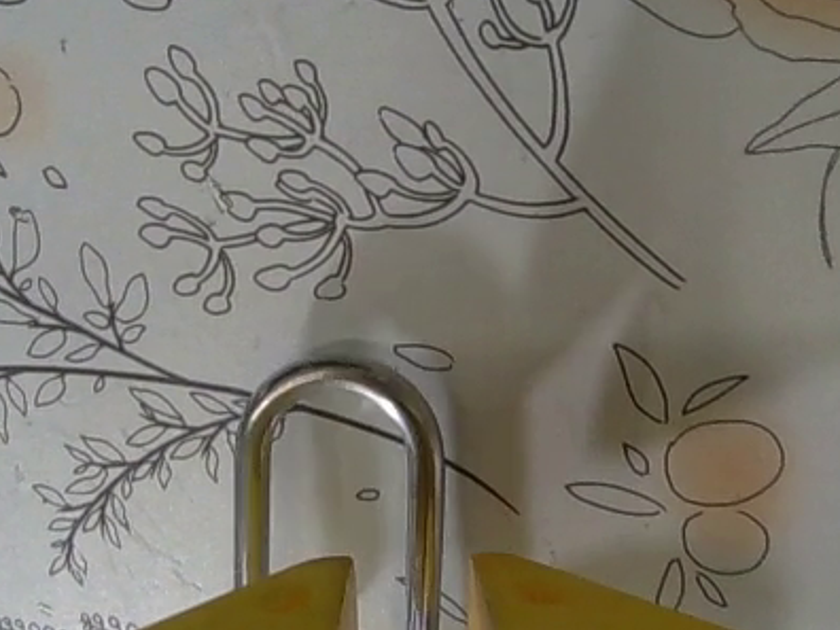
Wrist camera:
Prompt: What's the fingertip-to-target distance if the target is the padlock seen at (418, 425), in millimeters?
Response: 19 mm.

